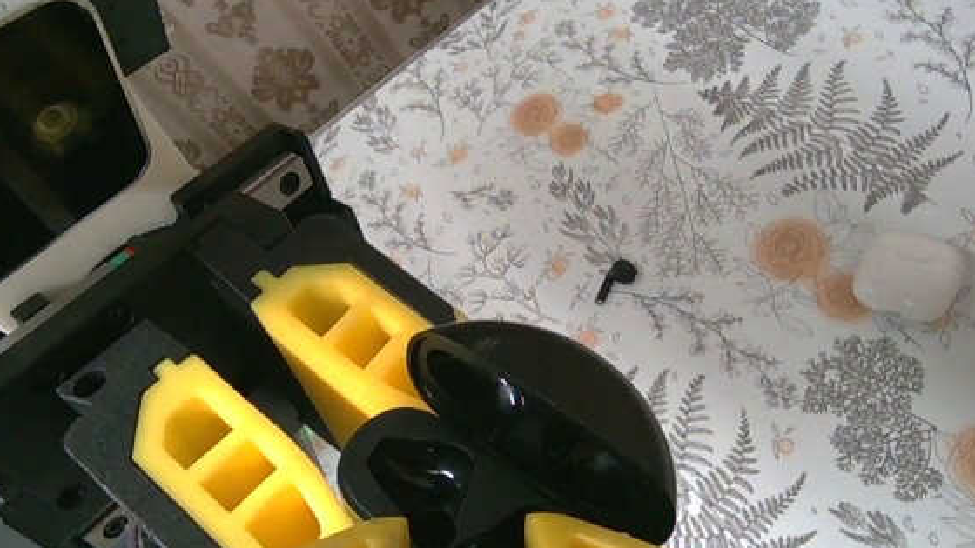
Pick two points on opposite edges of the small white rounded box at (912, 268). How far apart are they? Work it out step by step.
True size ≈ 4.5 cm
Edge pixels: (895, 316), (924, 235)
Size in the image = sqrt((924 - 895)^2 + (316 - 235)^2) = 86 px
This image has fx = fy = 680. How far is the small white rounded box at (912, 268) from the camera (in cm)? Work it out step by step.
Distance = focal length * true size / size in the image = 680 * 4.5 / 86 = 35.6 cm
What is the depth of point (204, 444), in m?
0.12
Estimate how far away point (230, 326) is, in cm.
15.2
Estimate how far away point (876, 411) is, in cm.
34.1
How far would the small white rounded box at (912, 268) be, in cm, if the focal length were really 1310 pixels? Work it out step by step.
Distance = focal length * true size / size in the image = 1310 * 4.5 / 86 = 68.5 cm
